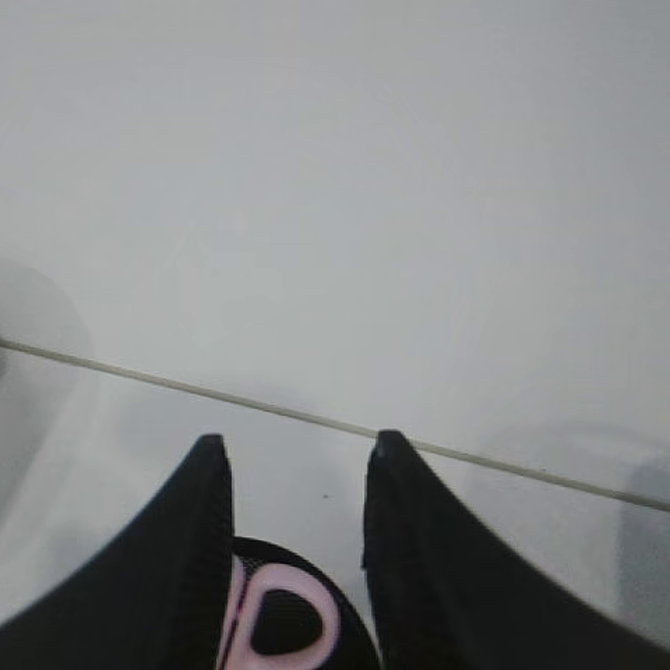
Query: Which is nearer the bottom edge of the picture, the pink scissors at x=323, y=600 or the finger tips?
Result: the pink scissors at x=323, y=600
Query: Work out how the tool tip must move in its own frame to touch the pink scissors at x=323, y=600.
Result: 0.7cm to the right; 7.0cm down; 3.1cm forward
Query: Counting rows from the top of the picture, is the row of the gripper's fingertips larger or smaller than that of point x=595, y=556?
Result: smaller
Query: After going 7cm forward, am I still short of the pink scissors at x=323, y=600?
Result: no
